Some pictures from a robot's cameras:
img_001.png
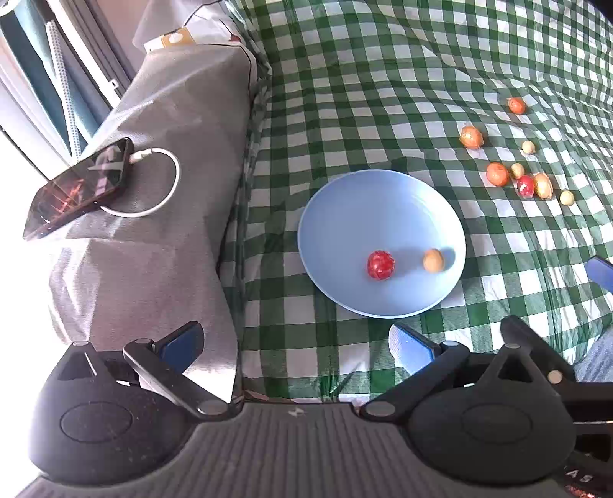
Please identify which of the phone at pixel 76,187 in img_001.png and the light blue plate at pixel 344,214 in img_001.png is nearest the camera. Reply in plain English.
In the depth comparison of the phone at pixel 76,187 in img_001.png and the light blue plate at pixel 344,214 in img_001.png, the closer one is the phone.
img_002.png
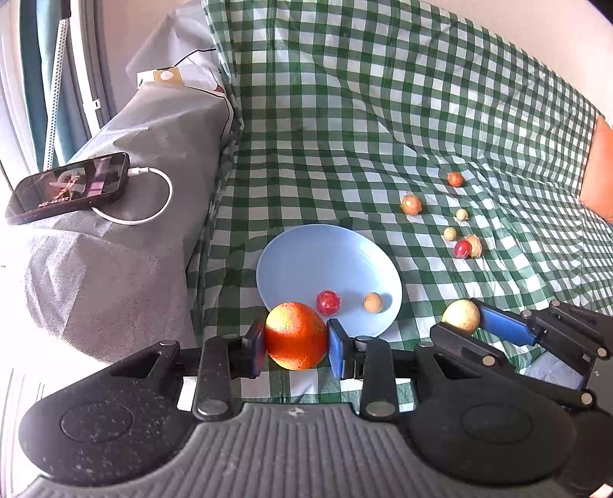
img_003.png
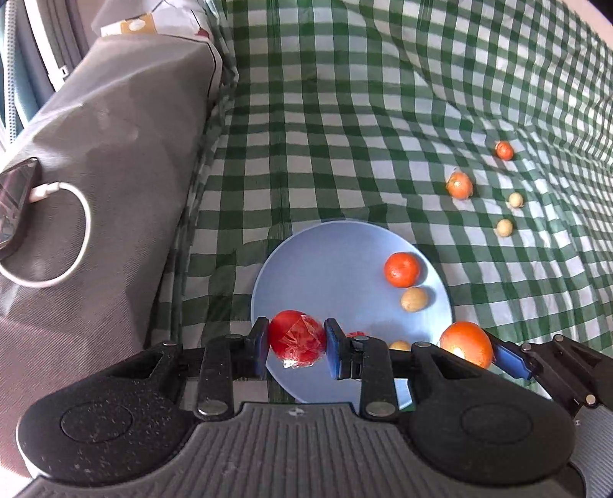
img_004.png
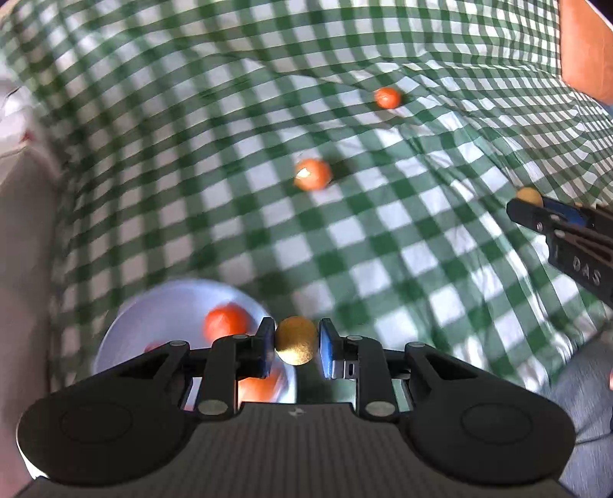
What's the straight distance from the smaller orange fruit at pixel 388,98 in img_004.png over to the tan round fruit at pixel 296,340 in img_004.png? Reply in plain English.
The smaller orange fruit at pixel 388,98 in img_004.png and the tan round fruit at pixel 296,340 in img_004.png sit about 39.9 centimetres from each other.
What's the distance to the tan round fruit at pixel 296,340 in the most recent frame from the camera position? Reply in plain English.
The scene depth at the tan round fruit at pixel 296,340 in the most recent frame is 12.8 centimetres.
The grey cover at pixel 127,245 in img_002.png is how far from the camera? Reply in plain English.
The grey cover at pixel 127,245 in img_002.png sits 22.3 centimetres from the camera.
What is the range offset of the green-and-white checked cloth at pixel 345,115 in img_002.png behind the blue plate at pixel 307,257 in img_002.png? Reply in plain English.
The depth of the green-and-white checked cloth at pixel 345,115 in img_002.png exceeds that of the blue plate at pixel 307,257 in img_002.png by 20.0 centimetres.
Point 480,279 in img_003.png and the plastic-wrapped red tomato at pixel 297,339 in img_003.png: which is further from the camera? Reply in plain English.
Of point 480,279 in img_003.png and the plastic-wrapped red tomato at pixel 297,339 in img_003.png, the more distant from the viewpoint is point 480,279 in img_003.png.
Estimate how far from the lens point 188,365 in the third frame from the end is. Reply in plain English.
The image puts point 188,365 in the third frame from the end at a depth of 8.8 centimetres.
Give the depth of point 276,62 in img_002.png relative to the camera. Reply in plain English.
Point 276,62 in img_002.png is at a depth of 54.5 centimetres.
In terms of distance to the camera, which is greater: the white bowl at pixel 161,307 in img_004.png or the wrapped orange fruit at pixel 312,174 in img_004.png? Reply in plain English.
As for the white bowl at pixel 161,307 in img_004.png and the wrapped orange fruit at pixel 312,174 in img_004.png, the farther away is the wrapped orange fruit.
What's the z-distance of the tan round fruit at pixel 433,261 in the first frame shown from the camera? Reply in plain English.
The tan round fruit at pixel 433,261 in the first frame shown has a depth from the camera of 28.9 centimetres.
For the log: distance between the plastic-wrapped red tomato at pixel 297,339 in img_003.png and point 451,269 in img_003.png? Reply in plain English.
The distance from the plastic-wrapped red tomato at pixel 297,339 in img_003.png to point 451,269 in img_003.png is 26.0 centimetres.
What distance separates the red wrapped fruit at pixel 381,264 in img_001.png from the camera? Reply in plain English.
Looking through the camera, the red wrapped fruit at pixel 381,264 in img_001.png is about 29.2 centimetres away.
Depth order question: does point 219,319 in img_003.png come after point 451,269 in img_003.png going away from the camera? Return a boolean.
false
